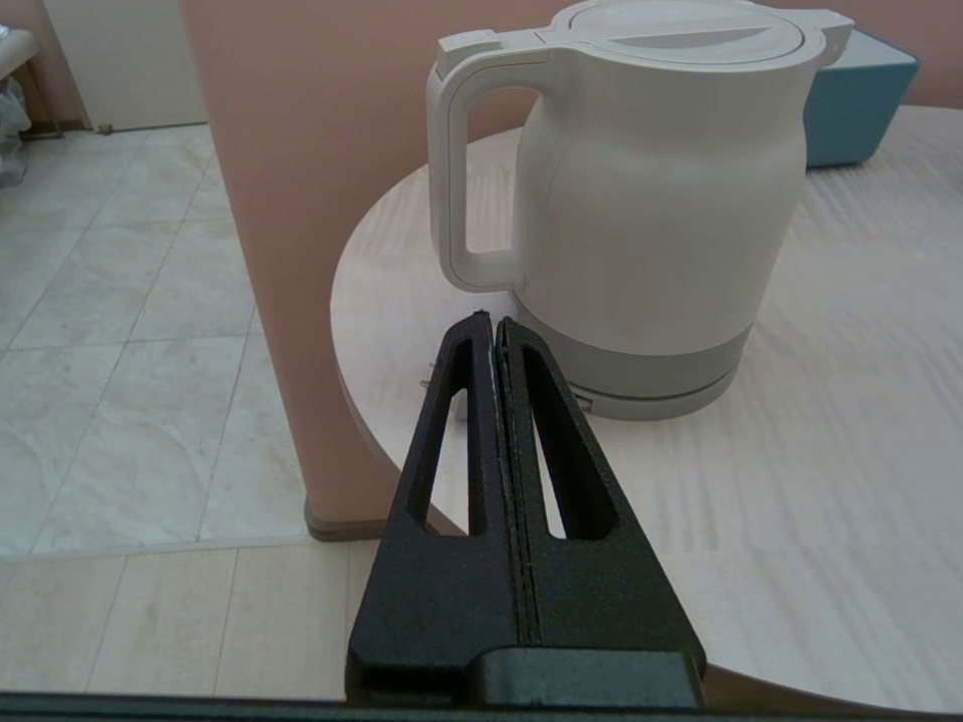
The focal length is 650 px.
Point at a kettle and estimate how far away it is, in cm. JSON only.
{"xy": [645, 191], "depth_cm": 28.3}
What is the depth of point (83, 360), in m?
1.640
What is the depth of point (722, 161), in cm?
27.2
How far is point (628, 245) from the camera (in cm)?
29.9
